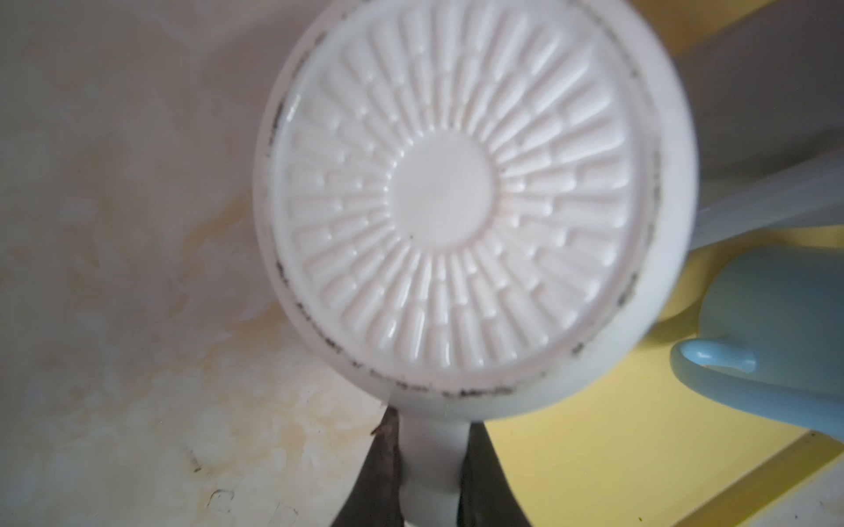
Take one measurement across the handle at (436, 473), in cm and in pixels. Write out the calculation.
Real span ≈ 1.4 cm
Edge pixels: (401, 469), (460, 476)
Apparent span = √((460 - 401)² + (476 - 469)²) = 59 px
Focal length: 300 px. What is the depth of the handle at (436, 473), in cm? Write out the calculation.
Depth = focal length · real span / apparent span = 300 · 1.4 / 59 = 7.1 cm
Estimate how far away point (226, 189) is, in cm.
14.3
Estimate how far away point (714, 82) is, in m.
0.10
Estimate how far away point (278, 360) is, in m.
0.15
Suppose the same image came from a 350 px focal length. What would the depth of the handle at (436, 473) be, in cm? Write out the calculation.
Depth = focal length · real span / apparent span = 350 · 1.4 / 59 = 8.3 cm
